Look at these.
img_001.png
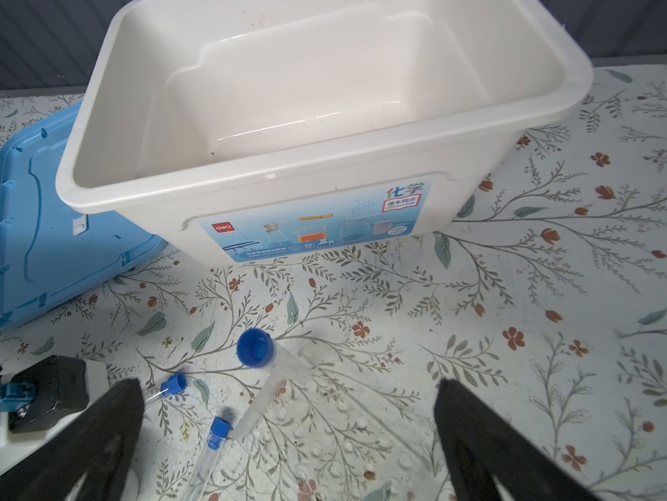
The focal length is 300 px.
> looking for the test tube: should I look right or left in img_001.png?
left
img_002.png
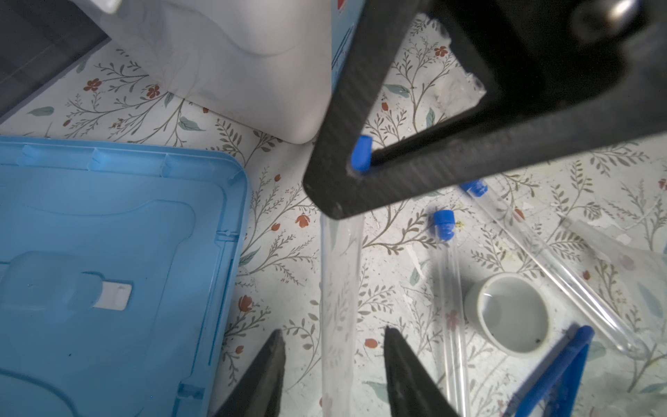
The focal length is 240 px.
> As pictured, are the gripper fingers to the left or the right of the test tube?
left
